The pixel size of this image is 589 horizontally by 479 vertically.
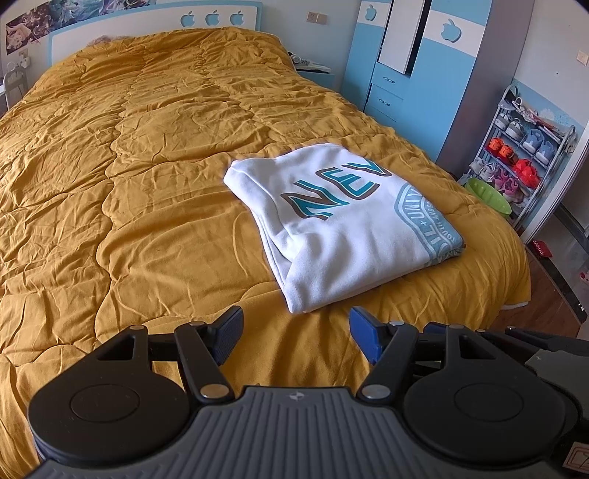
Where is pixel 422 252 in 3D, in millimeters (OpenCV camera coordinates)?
(136, 8, 277)

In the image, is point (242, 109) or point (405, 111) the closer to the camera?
point (242, 109)

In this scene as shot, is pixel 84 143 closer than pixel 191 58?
Yes

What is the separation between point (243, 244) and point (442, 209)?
33.5 centimetres

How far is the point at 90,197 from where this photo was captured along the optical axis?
36.2 cm

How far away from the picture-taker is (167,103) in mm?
661

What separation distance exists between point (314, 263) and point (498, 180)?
1743 millimetres

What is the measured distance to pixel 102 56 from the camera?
96.1cm

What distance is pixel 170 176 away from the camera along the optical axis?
419 millimetres

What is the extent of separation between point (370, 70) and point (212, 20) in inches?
48.10

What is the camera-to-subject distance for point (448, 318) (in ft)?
0.883

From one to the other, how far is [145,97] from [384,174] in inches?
33.82

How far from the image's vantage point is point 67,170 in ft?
1.351

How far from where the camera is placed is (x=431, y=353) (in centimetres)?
8.5

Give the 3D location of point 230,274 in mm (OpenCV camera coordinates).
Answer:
(-66, 29, 271)

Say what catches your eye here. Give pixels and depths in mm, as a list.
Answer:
- mustard quilt (128, 165): 430 mm
- white sweatshirt (342, 221): 298 mm
- shoe rack (522, 157): 1212 mm
- blue wardrobe (411, 66): 1387 mm

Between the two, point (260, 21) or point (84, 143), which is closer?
point (84, 143)

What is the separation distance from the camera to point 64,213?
331mm
